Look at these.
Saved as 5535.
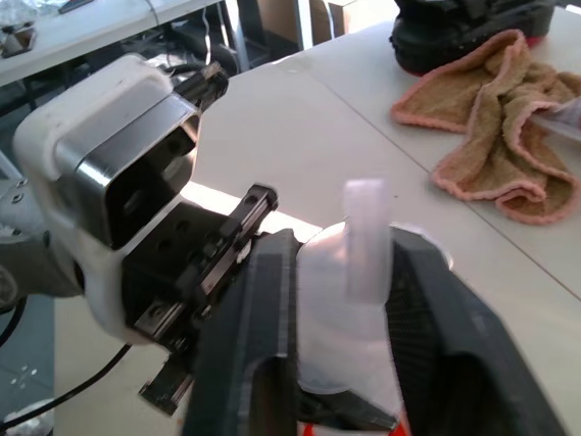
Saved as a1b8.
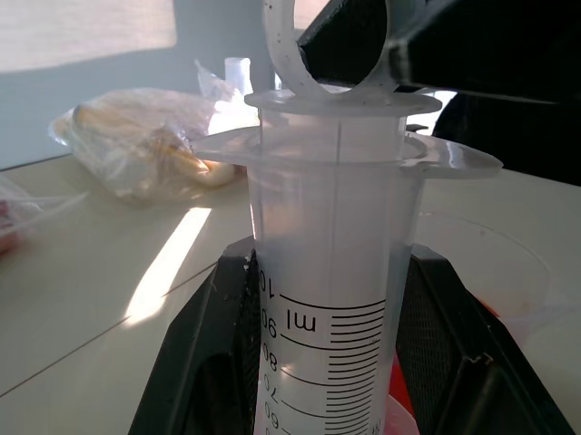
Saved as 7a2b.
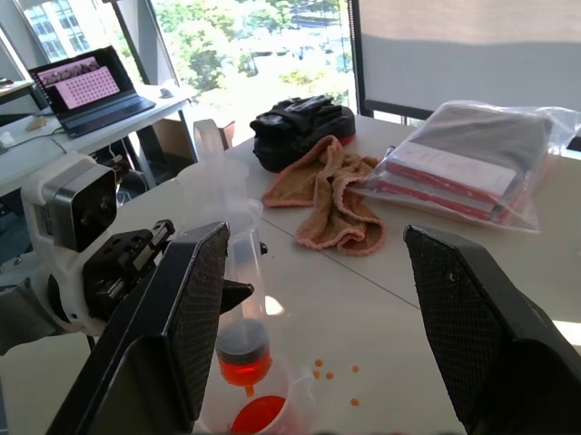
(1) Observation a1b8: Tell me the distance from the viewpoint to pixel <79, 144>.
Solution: 19.9 inches
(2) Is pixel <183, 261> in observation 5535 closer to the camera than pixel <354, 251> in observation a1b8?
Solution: No
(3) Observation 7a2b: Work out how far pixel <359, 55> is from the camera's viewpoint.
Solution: 42.5 inches
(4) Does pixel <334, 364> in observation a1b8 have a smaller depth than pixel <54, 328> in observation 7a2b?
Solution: Yes
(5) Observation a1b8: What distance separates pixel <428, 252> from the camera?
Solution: 3.2 inches
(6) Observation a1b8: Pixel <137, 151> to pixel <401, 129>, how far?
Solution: 17.4 inches
